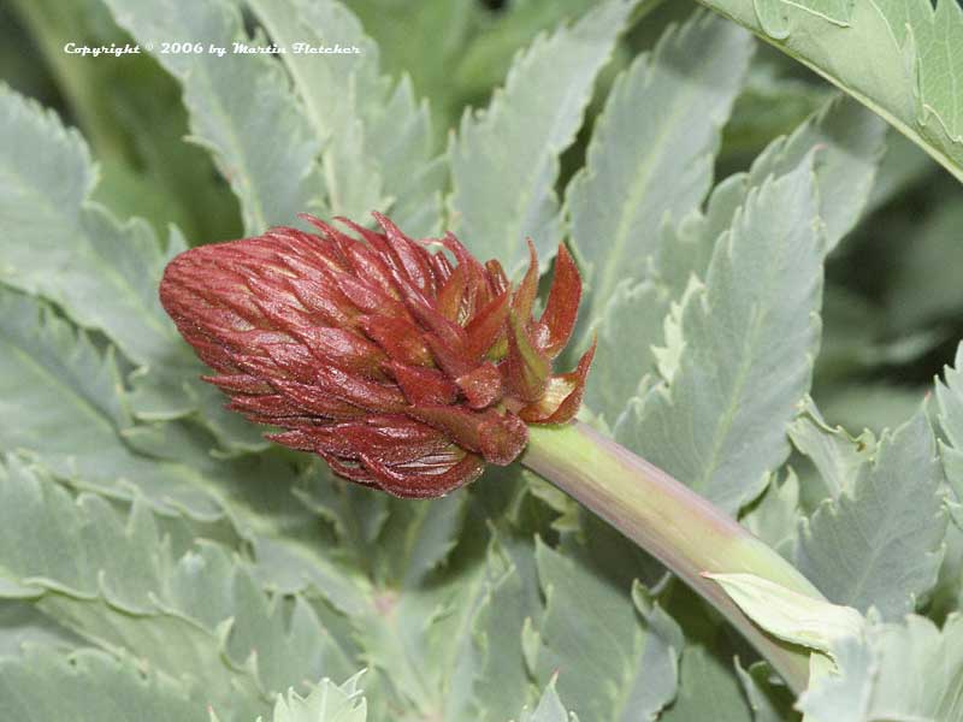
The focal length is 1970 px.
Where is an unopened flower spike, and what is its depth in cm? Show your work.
Position in the image: (380, 347)
Edges: (160, 296), (579, 394)
Apparent size = √((579 − 160)² + (394 − 296)²) = 430 px
Real size ≈ 9.8 cm
Distance from the camera = focal length × real size / apparent size = 1970 × 9.8 / 430 = 44.9 cm
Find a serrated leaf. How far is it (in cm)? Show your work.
Position in the image: (740, 351)
Edges: (695, 489), (805, 164)
Apparent size = √((805 − 695)² + (489 − 164)²) = 343 px
Real size ≈ 8.7 cm
Distance from the camera = focal length × real size / apparent size = 1970 × 8.7 / 343 = 50.0 cm
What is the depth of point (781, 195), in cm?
49.9
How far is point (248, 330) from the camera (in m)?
0.452
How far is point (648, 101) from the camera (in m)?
0.585
